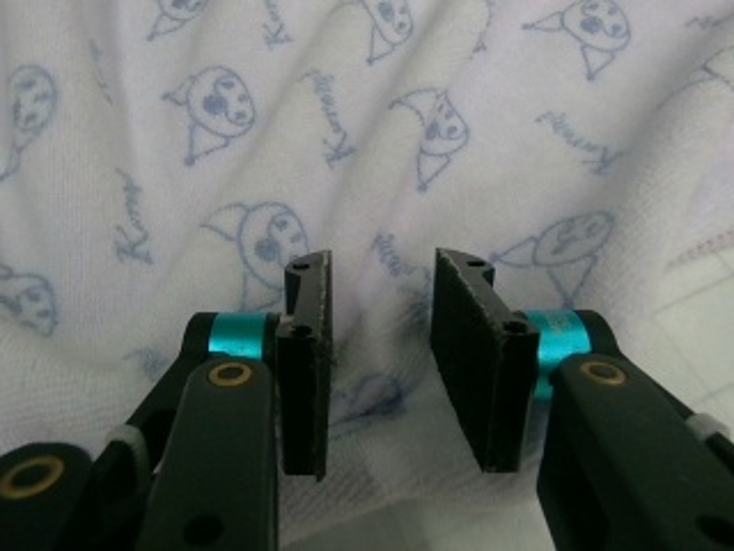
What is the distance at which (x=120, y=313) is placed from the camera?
5.07 inches

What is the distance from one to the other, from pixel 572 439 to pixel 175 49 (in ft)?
0.539

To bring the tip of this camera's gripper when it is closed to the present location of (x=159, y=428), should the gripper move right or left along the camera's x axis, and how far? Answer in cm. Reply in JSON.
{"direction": "left", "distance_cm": 3.1}

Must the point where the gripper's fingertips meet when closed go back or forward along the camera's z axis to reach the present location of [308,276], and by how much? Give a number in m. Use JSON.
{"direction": "back", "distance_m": 0.020}

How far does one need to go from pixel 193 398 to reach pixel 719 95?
0.163 m

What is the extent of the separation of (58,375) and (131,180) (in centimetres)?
6.4

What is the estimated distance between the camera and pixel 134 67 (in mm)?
161

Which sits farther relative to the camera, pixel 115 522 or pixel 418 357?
pixel 418 357

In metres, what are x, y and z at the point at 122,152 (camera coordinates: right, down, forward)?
(-0.076, -0.038, 0.149)

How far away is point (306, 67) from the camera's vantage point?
15.7 centimetres

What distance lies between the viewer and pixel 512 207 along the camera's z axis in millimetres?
143

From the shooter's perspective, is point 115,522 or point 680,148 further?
point 680,148

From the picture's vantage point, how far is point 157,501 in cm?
4.8

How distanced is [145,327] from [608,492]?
0.108m

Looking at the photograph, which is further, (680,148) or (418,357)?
(680,148)

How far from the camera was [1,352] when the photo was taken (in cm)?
10.6

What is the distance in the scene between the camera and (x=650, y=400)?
6.6cm

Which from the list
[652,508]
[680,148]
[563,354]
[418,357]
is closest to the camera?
[652,508]

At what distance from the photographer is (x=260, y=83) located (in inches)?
6.26

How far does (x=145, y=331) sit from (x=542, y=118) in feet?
0.432

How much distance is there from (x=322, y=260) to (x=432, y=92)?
76mm

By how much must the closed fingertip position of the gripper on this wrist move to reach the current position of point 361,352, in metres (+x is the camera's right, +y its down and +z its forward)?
(-0.002, 0.013, 0.011)

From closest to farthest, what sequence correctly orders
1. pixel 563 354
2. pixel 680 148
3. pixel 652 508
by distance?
pixel 652 508
pixel 563 354
pixel 680 148

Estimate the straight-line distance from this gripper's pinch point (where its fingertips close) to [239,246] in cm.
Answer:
4.2

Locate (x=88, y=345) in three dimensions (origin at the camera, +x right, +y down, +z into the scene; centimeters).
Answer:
(-7.2, 1.8, 12.4)

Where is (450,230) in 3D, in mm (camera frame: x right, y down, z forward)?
(23, -12, 141)

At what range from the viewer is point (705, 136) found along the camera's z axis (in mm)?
144
